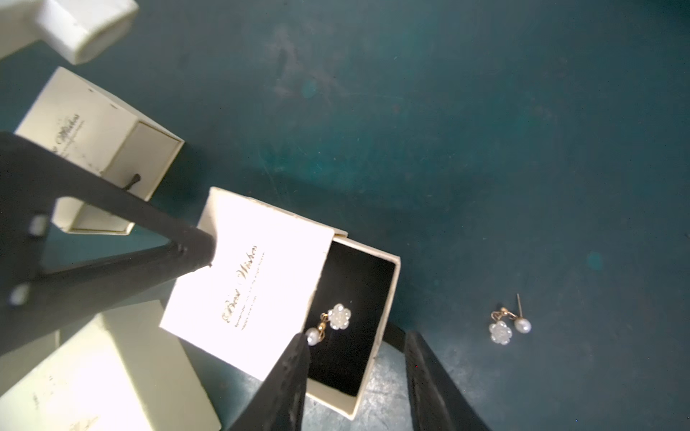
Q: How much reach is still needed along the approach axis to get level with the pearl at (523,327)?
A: 4 centimetres
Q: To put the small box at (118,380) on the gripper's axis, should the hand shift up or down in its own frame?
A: down
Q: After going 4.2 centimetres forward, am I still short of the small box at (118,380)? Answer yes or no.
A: no
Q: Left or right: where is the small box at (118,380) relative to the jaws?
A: left
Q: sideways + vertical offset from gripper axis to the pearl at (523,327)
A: right by 10 centimetres / down by 3 centimetres
